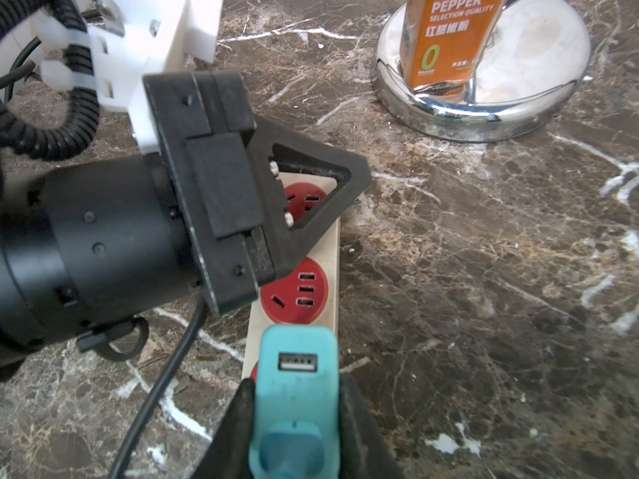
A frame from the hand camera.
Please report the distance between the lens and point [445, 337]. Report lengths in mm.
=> Approx. 157 millimeters
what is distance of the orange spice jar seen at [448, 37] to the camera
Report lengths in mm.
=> Approx. 160 millimeters
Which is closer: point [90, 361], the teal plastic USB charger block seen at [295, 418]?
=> The teal plastic USB charger block seen at [295, 418]
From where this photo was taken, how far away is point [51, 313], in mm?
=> Approx. 72 millimeters
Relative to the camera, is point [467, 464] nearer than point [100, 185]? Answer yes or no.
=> No
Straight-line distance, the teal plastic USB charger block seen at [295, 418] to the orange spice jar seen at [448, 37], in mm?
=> Approx. 194 millimeters
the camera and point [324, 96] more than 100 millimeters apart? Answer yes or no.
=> Yes
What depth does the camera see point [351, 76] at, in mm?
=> Approx. 240 millimeters
